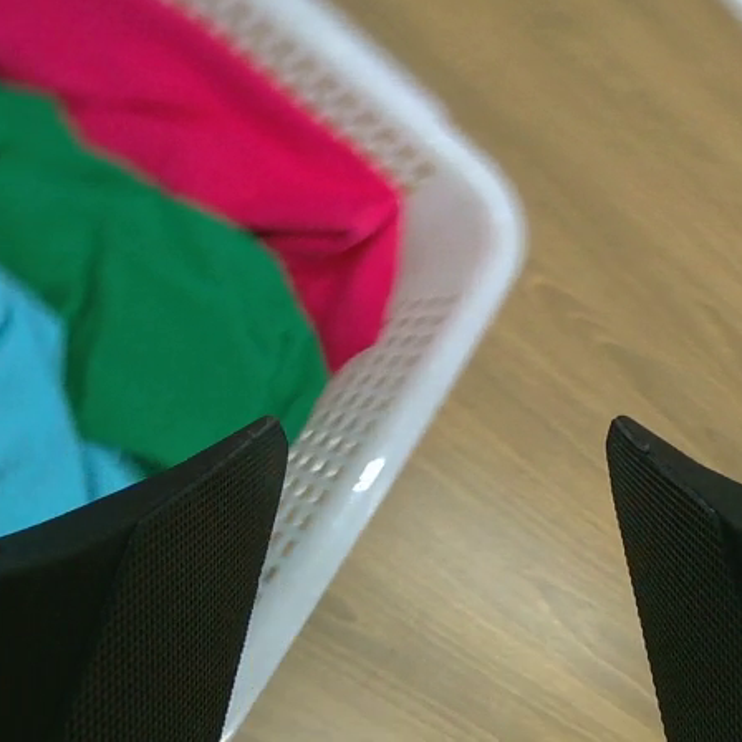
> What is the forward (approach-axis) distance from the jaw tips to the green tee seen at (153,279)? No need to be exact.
3 in
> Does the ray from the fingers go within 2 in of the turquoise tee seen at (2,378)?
No
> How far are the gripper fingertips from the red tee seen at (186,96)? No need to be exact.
8 in
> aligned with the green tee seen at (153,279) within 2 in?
No
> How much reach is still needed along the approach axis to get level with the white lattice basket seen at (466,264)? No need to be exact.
5 in
